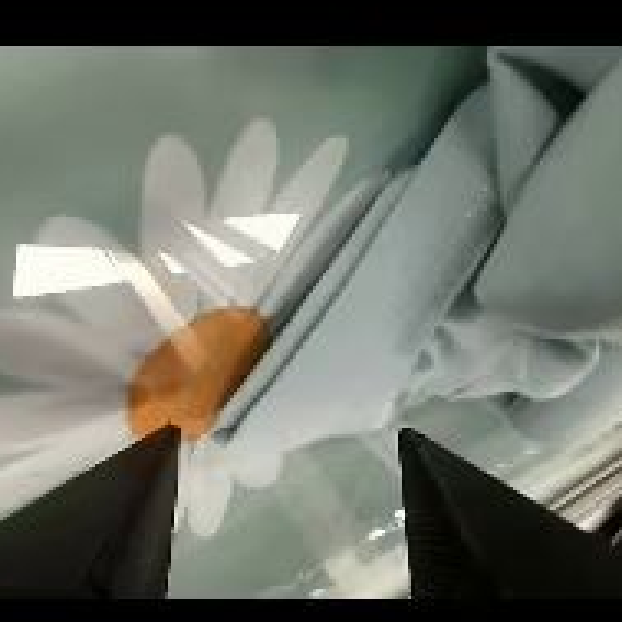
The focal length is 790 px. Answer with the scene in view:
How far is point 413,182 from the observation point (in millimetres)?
192

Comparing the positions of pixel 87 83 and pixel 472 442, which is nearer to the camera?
pixel 87 83

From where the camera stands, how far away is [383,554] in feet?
1.050

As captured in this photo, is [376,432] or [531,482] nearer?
[376,432]

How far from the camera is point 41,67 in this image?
0.392 feet

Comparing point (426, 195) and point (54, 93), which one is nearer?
point (54, 93)

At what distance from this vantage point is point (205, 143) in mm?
147

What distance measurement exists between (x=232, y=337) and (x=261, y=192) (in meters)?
0.036

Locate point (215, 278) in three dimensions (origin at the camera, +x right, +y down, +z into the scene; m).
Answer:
(-0.020, -0.007, 0.167)

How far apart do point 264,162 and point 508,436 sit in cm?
22.2

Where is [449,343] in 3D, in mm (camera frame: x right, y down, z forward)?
(43, 10, 248)

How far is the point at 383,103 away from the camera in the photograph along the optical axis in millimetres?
174

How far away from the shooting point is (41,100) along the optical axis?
0.122 meters

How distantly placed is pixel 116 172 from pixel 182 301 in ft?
0.116

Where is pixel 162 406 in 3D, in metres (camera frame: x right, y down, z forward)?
(-0.033, 0.022, 0.178)

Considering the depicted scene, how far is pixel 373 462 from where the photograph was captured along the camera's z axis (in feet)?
0.871

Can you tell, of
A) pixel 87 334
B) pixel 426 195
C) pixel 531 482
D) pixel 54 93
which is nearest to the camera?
pixel 54 93

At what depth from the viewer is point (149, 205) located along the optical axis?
146 millimetres

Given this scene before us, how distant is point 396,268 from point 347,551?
0.134m

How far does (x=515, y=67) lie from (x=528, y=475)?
0.857ft

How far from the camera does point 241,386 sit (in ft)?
0.632

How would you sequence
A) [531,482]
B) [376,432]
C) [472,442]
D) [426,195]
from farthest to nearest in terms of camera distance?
[531,482], [472,442], [376,432], [426,195]
